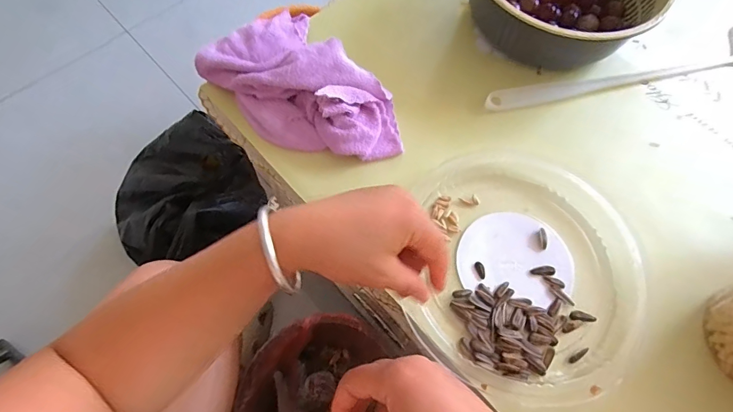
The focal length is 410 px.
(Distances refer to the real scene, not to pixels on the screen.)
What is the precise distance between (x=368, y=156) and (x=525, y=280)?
19.5 cm

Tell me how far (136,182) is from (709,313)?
2.885 feet

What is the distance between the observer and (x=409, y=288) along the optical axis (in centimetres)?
30.0

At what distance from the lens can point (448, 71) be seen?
1.633 feet

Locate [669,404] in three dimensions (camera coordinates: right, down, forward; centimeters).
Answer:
(26.2, 17.2, 37.2)

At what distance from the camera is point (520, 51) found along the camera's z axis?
495 mm

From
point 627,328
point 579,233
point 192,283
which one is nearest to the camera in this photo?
point 192,283

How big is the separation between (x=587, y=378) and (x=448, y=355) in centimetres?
11.4

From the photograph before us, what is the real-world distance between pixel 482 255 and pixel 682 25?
434mm

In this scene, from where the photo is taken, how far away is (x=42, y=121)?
3.514ft

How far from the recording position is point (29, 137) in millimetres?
1074

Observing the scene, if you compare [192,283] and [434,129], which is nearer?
[192,283]

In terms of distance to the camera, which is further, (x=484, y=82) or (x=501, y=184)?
(x=484, y=82)

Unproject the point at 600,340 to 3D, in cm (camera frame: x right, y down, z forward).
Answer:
(20.9, 12.0, 38.0)

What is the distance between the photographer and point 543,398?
346 mm

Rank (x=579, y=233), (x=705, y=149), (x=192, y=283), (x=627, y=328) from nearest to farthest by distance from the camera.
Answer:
(x=192, y=283), (x=627, y=328), (x=579, y=233), (x=705, y=149)

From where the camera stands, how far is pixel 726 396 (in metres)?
0.373

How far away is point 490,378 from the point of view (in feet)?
1.163

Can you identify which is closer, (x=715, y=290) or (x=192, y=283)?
(x=192, y=283)

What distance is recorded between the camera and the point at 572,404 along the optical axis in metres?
0.350

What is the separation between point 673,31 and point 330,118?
1.540ft

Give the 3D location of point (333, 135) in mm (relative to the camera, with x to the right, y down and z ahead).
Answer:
(-34, -73, 416)

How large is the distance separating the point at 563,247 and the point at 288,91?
1.056 feet
